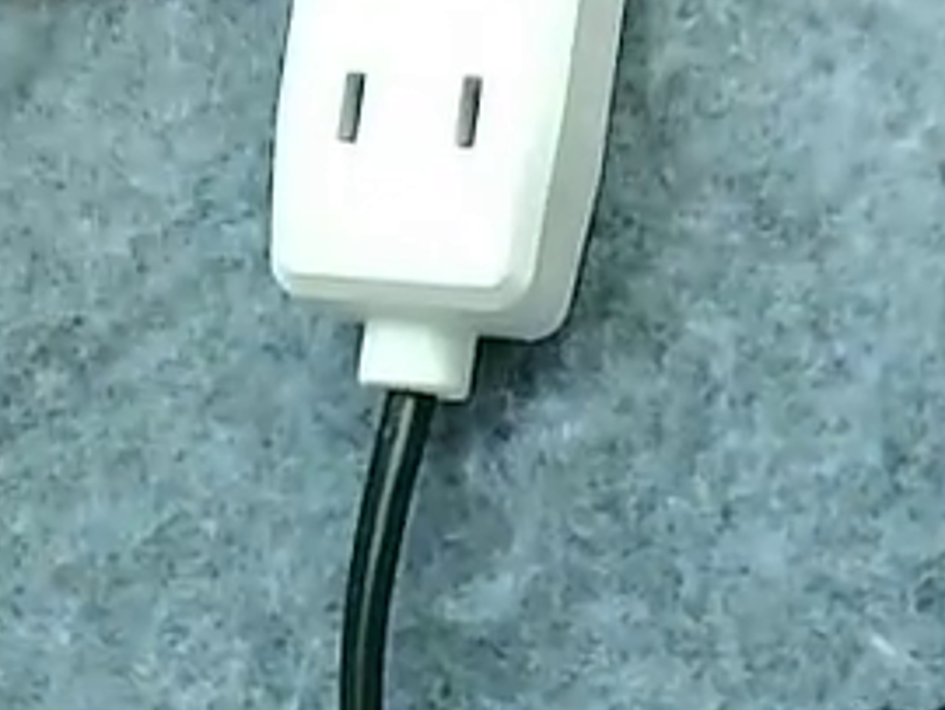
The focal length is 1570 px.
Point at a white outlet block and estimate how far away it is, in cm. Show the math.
Location: (446, 50)
Edge pixels: (281, 66), (610, 113)
Apparent size = sqrt((610 - 281)**2 + (113 - 66)**2) = 332 px
True size ~ 3.6 cm
Depth = focal length * true size / apparent size = 1570 * 3.6 / 332 = 17.0 cm
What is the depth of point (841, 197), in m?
0.170
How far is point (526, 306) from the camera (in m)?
0.172
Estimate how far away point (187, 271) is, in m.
0.193
